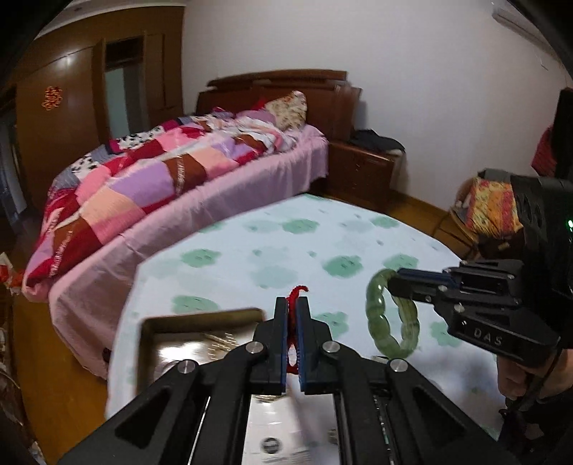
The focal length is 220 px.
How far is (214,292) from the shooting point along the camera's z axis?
0.30m

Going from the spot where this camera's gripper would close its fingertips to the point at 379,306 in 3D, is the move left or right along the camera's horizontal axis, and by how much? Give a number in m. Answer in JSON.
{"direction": "right", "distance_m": 0.065}

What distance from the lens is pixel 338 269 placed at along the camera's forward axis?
1.118 ft

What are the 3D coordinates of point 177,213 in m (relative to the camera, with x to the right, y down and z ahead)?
(-0.432, -0.129, 0.768)

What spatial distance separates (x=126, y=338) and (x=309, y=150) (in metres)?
1.46

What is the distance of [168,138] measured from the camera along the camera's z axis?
100.3cm

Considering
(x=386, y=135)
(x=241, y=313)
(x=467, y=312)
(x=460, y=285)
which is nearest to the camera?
(x=467, y=312)

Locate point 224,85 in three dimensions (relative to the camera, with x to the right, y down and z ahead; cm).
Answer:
(-74.2, -186.2, 196.9)

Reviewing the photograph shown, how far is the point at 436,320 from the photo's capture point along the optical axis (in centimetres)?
25.9

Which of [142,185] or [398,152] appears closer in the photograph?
[142,185]

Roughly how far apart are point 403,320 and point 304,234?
264 mm

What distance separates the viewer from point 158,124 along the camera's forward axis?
2.42m

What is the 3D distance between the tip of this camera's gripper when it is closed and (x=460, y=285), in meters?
0.14

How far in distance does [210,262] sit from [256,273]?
0.08 metres

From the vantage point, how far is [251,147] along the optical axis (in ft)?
3.81

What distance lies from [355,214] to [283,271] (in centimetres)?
22.2

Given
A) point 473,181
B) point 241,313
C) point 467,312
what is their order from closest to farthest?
point 467,312
point 241,313
point 473,181

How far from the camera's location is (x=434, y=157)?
140.5 centimetres

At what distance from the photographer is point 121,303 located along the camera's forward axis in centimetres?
61.6

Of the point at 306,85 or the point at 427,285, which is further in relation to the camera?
the point at 306,85

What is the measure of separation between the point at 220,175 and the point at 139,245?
1.658ft

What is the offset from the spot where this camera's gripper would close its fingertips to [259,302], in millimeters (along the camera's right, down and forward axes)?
(-40, 41, 162)

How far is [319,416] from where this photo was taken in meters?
0.18

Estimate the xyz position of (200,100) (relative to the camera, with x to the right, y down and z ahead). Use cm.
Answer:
(-111.5, -185.2, 217.3)

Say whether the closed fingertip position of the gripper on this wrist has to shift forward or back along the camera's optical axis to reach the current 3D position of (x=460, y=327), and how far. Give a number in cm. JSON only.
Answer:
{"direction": "back", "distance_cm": 3.4}

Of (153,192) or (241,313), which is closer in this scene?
(241,313)

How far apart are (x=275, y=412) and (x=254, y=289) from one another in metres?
0.17
